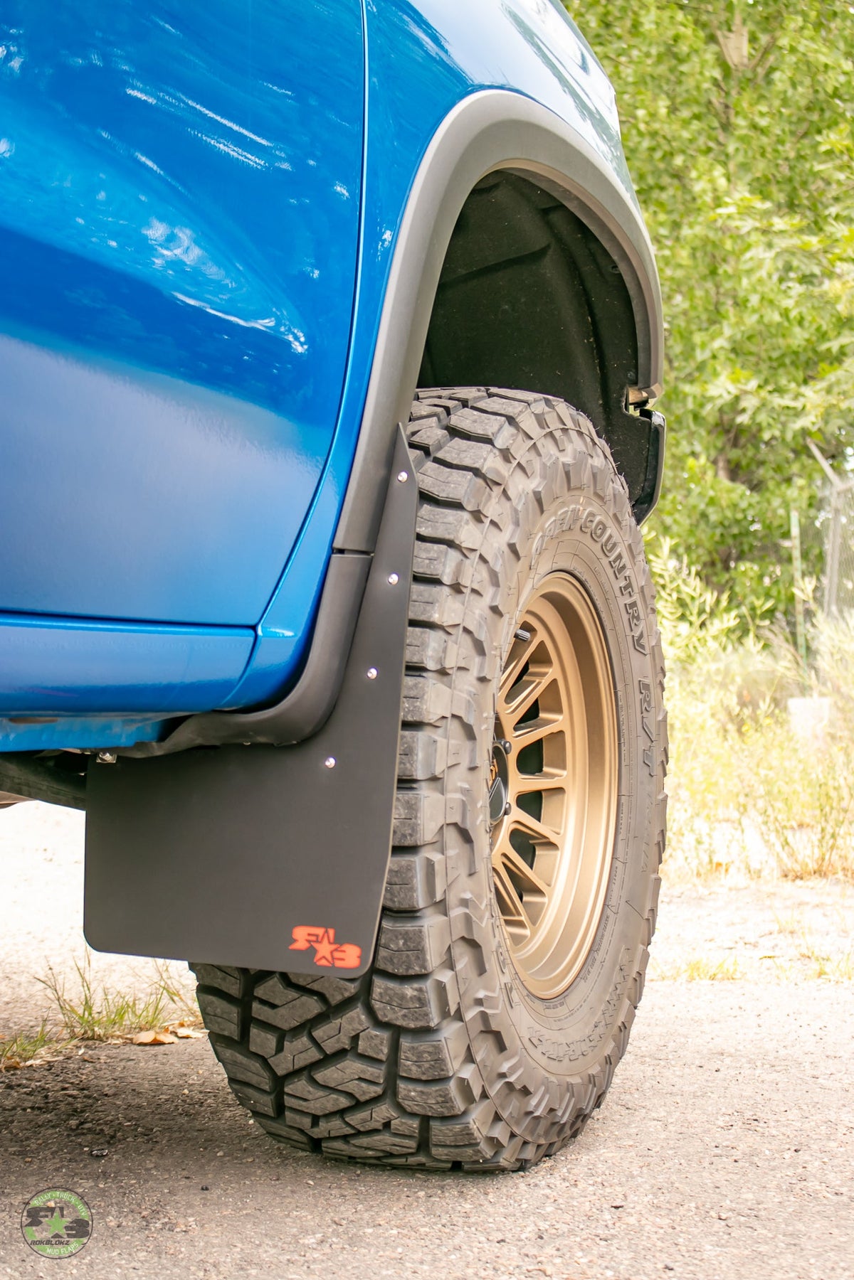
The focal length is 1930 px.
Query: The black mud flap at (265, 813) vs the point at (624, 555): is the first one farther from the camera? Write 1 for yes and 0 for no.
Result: 0
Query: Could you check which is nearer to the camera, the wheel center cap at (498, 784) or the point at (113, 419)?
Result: It's the point at (113, 419).
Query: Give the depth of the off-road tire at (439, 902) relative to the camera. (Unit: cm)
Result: That's 203.1 centimeters.
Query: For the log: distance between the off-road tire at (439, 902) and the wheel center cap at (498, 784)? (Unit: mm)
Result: Best guess: 275 millimeters.
